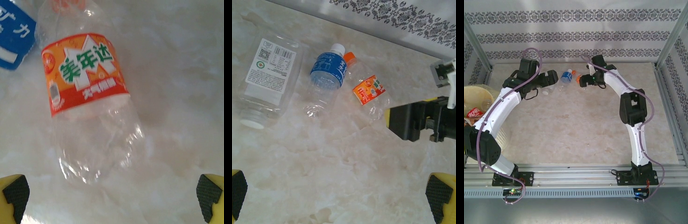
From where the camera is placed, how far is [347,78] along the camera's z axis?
1.383 feet

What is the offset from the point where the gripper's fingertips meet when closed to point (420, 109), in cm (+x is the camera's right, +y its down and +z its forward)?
(11.8, -3.8, 18.7)

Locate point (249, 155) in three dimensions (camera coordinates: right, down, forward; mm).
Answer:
(-153, 70, 288)

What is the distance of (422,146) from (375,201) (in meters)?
0.19

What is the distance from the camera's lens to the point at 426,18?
47.9 centimetres

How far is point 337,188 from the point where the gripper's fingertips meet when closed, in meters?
0.27

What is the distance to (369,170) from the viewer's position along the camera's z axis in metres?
0.38

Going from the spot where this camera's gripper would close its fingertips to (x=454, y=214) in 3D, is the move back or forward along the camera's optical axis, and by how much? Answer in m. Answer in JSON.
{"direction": "back", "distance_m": 0.017}

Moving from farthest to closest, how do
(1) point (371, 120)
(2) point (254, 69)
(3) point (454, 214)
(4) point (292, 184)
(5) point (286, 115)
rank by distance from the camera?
(1) point (371, 120) > (5) point (286, 115) > (4) point (292, 184) > (2) point (254, 69) > (3) point (454, 214)

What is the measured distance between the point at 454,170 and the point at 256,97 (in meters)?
0.52

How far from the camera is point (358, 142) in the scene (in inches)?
15.32

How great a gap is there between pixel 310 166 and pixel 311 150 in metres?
0.03

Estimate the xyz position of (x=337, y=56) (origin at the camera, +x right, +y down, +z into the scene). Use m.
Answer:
(-0.012, -0.104, 0.347)

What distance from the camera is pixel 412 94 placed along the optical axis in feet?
1.67

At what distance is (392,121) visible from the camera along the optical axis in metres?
0.31

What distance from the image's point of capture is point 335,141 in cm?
36.5

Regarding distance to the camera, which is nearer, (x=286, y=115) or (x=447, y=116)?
(x=447, y=116)

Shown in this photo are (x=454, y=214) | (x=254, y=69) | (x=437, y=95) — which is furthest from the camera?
(x=437, y=95)

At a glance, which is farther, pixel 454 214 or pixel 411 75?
pixel 411 75

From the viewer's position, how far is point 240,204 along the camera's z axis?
87mm

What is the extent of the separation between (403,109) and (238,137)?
0.27m

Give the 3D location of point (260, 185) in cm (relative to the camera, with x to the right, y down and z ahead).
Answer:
(-13.4, 11.8, 28.3)

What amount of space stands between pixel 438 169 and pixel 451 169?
0.166 ft

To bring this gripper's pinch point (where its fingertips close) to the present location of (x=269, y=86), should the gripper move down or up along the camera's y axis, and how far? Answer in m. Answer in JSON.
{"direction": "up", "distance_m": 0.076}

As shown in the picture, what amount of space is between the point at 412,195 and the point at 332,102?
27.3 cm

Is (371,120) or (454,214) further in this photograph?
(371,120)

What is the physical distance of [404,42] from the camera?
55.9 centimetres
